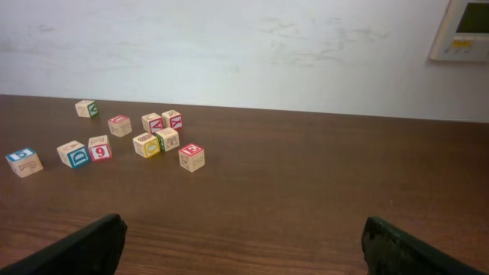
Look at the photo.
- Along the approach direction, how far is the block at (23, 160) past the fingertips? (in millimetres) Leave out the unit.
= 248
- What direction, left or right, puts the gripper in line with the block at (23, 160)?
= left
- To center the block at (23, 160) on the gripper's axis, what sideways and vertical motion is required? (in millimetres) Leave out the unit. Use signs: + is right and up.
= -332, -115
